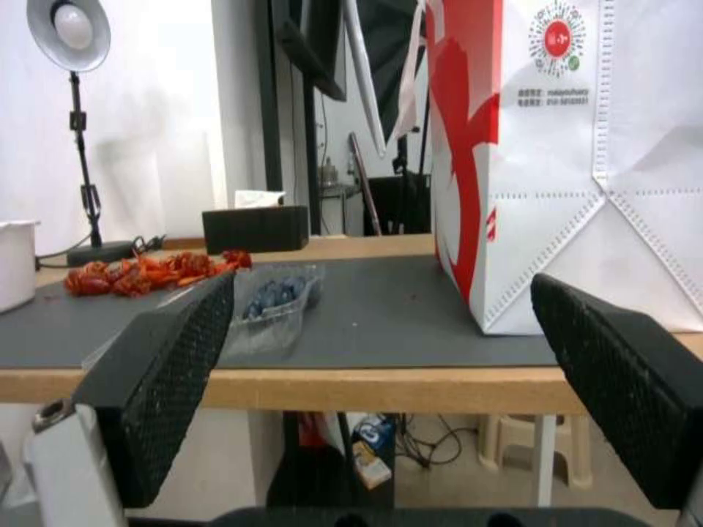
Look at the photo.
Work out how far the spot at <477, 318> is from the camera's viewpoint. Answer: The distance between the lens and the spot at <477, 318> is 13.7 in.
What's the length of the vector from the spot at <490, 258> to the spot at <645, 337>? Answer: As the crow flies, the spot at <490, 258> to the spot at <645, 337> is 9.6 in.
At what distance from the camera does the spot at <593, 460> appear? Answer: Seen from the camera, the spot at <593, 460> lies at a depth of 56.9 in.
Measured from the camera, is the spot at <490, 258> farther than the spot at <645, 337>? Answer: Yes.
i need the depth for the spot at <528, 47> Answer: The depth of the spot at <528, 47> is 11.6 in.
